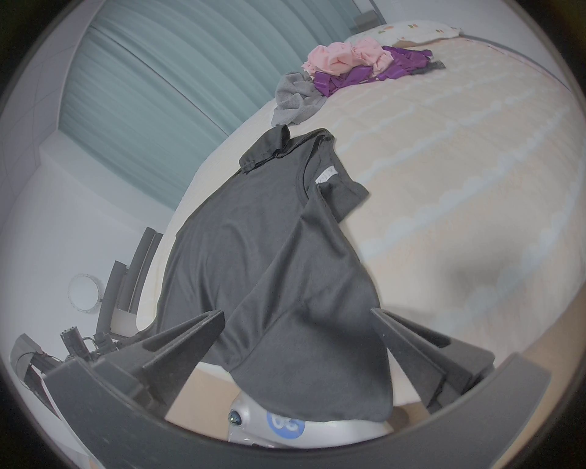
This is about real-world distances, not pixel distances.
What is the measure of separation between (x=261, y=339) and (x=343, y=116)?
0.369m

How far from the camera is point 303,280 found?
0.484ft

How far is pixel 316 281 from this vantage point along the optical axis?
5.44 inches

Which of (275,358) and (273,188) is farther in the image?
(273,188)

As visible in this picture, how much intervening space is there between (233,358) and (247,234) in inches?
6.52

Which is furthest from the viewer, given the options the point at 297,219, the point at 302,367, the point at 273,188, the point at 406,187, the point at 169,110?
the point at 169,110

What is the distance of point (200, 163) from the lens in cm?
162.1

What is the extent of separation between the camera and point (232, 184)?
377mm

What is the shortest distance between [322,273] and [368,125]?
22.7cm

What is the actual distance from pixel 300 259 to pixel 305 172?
0.132m

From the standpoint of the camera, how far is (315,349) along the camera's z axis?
0.104 m

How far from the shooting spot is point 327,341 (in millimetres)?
103

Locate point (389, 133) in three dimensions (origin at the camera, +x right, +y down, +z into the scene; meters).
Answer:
(0.128, -0.133, 0.167)

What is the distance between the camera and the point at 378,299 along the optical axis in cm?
10.3

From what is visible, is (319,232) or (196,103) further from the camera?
(196,103)

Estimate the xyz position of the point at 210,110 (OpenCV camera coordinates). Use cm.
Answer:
(-78.7, -118.7, 117.2)

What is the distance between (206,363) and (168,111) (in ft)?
6.618

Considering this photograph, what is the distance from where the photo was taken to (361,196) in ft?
0.487

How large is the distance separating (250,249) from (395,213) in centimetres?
18.1

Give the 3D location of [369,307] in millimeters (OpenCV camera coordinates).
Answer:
(55, 52, 100)

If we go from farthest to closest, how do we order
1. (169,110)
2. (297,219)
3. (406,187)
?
(169,110), (297,219), (406,187)

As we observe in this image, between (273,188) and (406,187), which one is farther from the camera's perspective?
(273,188)

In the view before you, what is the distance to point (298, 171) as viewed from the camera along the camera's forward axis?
0.233 meters
